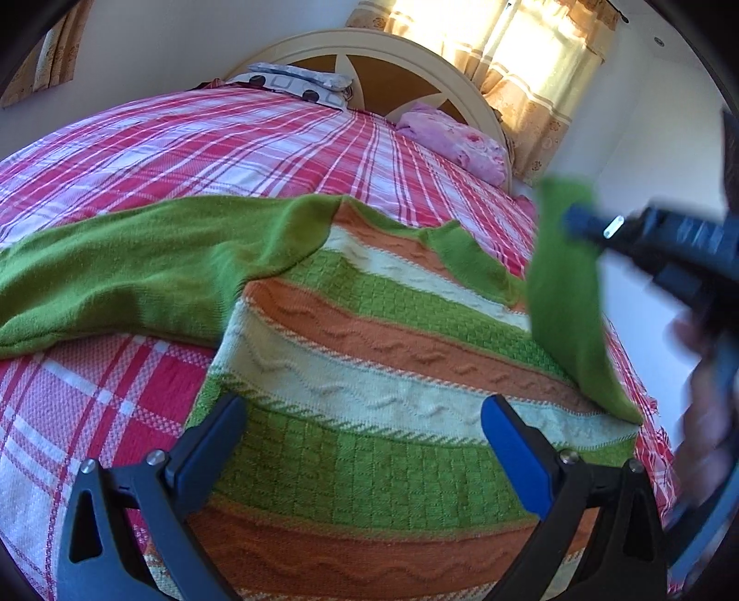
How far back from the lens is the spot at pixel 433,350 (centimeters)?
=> The camera depth at the spot at pixel 433,350 is 17.2 centimeters.
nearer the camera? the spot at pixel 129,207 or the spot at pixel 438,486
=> Between the spot at pixel 129,207 and the spot at pixel 438,486, the one more in the foreground is the spot at pixel 438,486.
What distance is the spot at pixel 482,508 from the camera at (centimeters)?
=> In this image, the depth of the spot at pixel 482,508 is roughly 10.4 centimeters.
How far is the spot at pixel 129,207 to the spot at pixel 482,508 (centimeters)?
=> The Euclidean distance from the spot at pixel 129,207 to the spot at pixel 482,508 measures 31.1 centimeters.
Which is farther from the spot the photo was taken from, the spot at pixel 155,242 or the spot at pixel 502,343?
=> Out of the spot at pixel 155,242 and the spot at pixel 502,343, the one further from the camera is the spot at pixel 502,343.
